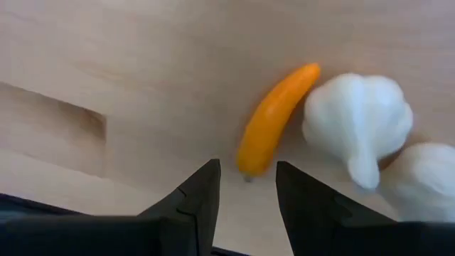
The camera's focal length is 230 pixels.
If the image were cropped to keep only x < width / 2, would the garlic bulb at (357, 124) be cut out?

Yes.

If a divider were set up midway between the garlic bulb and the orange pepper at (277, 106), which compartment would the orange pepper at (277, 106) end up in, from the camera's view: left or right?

Left.

